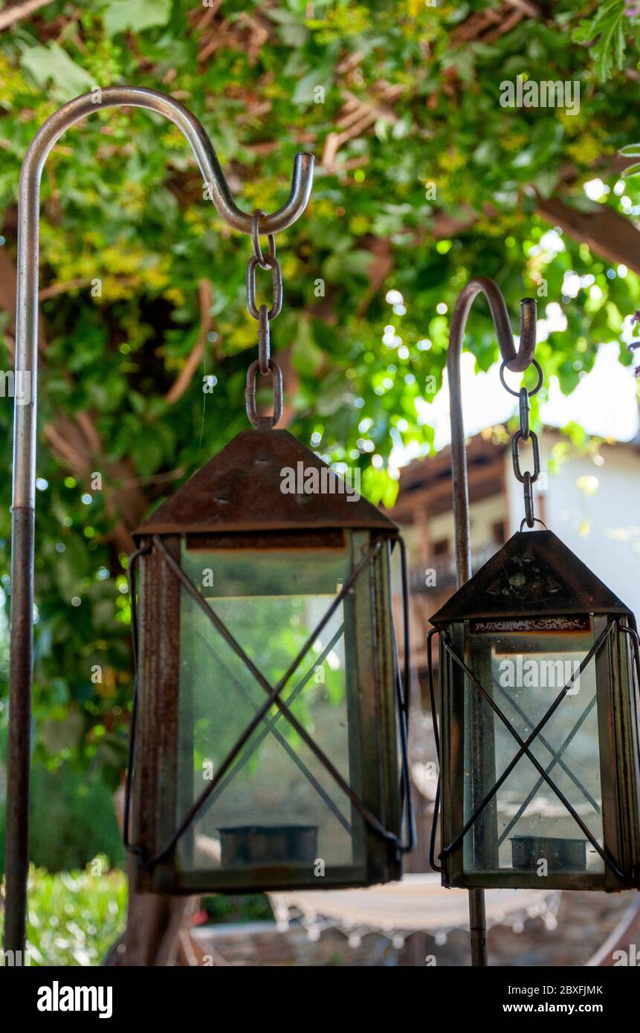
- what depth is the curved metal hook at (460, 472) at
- ~90.5cm
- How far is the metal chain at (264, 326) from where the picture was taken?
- ~75.7cm
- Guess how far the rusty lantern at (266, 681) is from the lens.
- ~69.3cm
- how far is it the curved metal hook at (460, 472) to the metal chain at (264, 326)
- ~19.2cm
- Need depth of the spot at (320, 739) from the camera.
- ~69.3cm
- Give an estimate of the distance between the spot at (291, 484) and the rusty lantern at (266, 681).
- ~8.6cm
